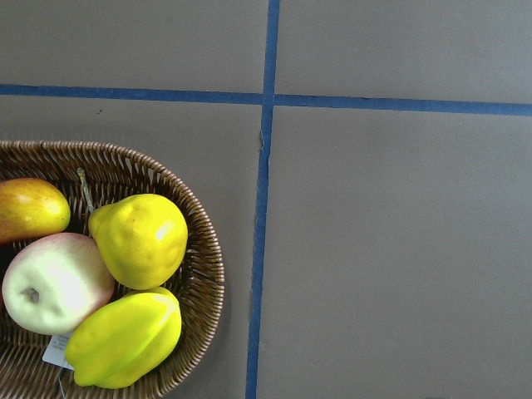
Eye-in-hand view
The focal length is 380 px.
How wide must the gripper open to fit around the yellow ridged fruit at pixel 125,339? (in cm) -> Around 6.6 centimetres across.
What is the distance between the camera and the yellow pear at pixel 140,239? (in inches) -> Maybe 11.1 inches.
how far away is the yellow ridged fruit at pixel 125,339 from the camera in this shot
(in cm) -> Depth: 29.4 centimetres.
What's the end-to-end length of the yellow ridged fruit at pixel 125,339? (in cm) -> My estimate is 9.9 centimetres.
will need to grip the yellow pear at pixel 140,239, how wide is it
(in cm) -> I'd estimate 6.7 centimetres.
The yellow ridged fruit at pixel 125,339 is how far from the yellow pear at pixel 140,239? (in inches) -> I'd say 3.2 inches.
